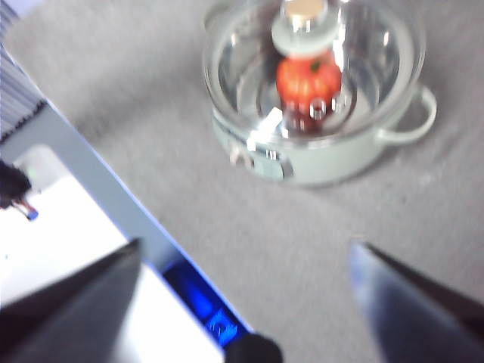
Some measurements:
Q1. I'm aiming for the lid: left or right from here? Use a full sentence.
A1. In this image, the lid sits on the gripper's right.

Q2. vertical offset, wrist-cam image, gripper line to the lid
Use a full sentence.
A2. In the wrist view, the vertical jog that puts the tool tip in line with the lid is 1.8 in up.

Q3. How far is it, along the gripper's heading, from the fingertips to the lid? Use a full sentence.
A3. Along where the gripper points, the separation between its tips and the lid is 12.6 in.

